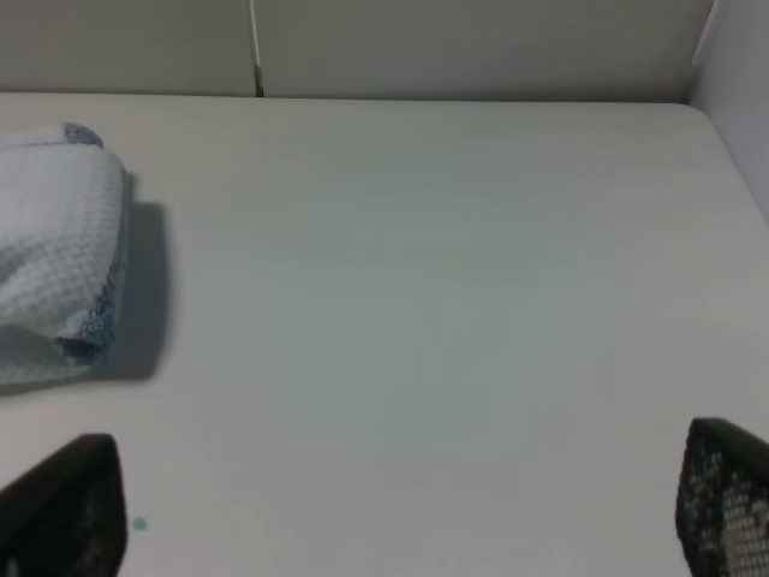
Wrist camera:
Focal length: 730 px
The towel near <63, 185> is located 413 mm from the end effector's fingertips.
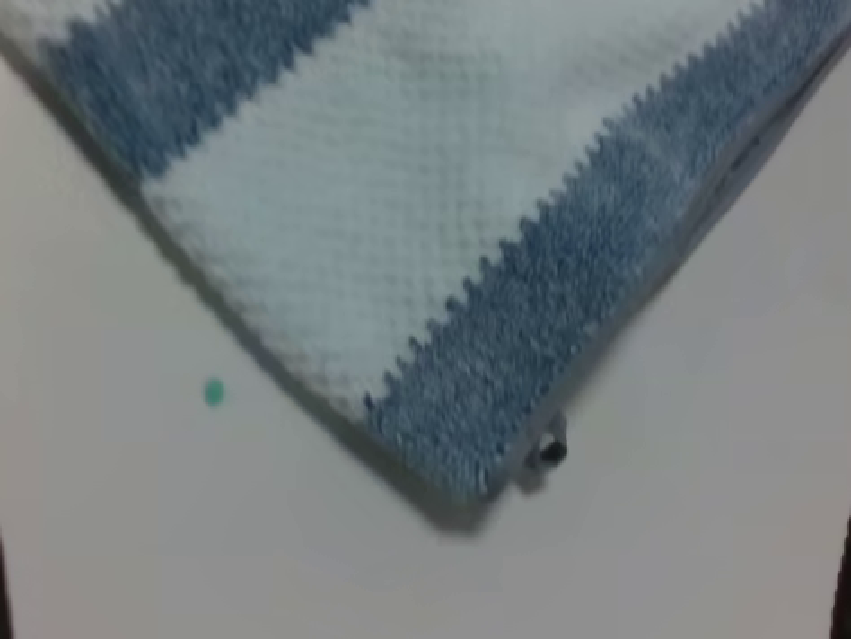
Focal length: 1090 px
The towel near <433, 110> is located 244 mm from the end effector's fingertips.
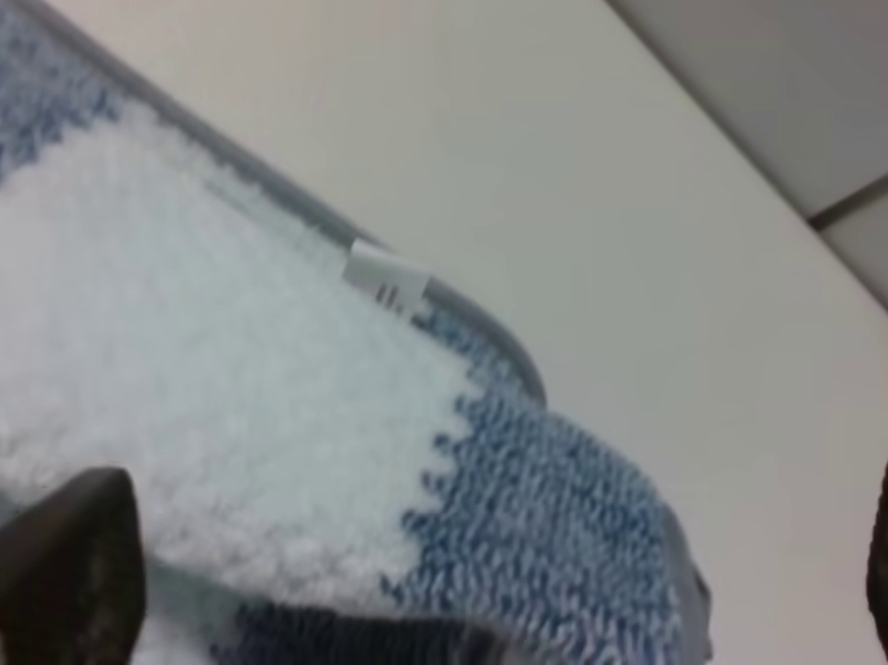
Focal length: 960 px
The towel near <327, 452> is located 45 mm from the end effector's fingertips.
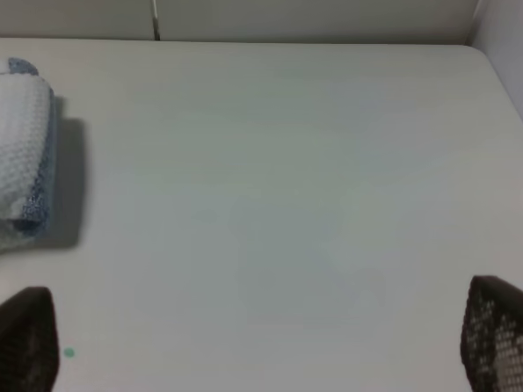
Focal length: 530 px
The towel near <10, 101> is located 420 mm from the end effector's fingertips.
